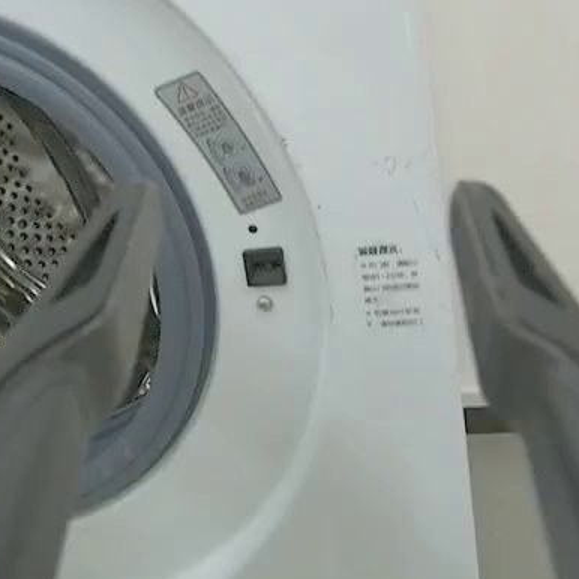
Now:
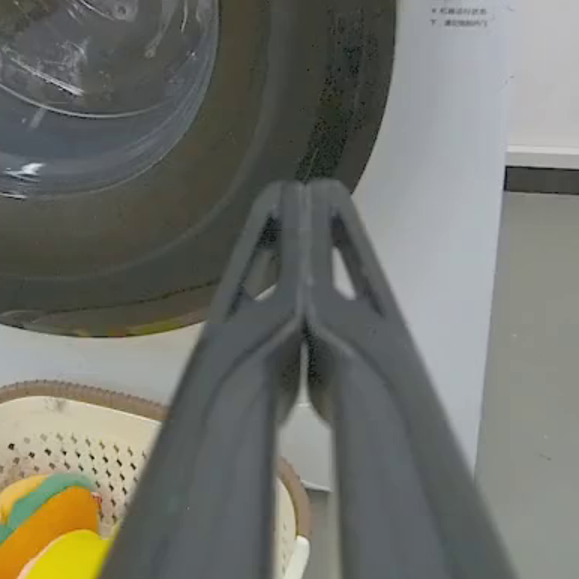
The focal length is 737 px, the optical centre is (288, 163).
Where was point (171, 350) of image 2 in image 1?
out of view
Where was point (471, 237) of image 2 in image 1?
[443, 537]
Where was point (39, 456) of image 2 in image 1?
out of view
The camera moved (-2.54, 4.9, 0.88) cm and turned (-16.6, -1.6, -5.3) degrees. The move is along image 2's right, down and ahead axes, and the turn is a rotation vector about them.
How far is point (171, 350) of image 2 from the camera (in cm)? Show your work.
Match in image 1: out of view, so can't triangulate
Depth by eye ≈ 56.3 cm
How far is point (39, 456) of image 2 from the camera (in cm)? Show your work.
Match in image 1: out of view, so can't triangulate
Depth by eye ≈ 61.4 cm
